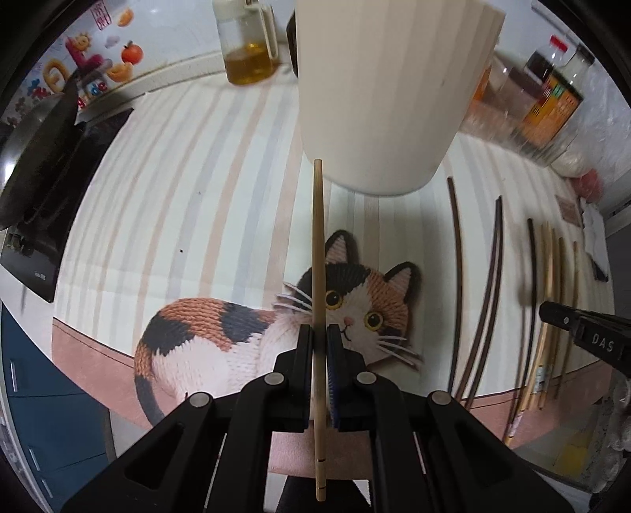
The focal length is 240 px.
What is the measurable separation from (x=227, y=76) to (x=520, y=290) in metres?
0.517

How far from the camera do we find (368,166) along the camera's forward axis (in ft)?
0.644

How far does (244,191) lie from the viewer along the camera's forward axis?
0.751 feet

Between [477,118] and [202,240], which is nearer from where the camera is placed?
[202,240]

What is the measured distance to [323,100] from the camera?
15.4cm

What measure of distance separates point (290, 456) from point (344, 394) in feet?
0.547

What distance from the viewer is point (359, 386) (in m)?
0.063

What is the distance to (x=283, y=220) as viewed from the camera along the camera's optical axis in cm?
21.9

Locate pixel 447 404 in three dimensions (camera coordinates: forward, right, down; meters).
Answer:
(0.052, 0.036, 0.038)

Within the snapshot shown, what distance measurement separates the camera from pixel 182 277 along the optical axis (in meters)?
0.206

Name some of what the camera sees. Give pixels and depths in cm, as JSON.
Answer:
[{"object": "pale bamboo chopstick", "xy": [318, 257], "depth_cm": 13.1}, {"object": "striped mat", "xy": [189, 205], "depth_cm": 22.7}, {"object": "printed cat", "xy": [355, 312], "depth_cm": 19.3}, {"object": "cream ribbed holder", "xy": [387, 99], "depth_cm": 13.2}]

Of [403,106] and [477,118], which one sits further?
[477,118]

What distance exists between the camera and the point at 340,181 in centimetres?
22.2

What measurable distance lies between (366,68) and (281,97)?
0.703 ft

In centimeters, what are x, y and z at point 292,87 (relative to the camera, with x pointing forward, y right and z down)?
(28.0, -4.0, -26.9)

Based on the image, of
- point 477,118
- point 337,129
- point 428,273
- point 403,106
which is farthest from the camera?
point 477,118

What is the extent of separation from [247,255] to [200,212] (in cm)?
7.6

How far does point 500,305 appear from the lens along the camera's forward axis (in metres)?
0.198
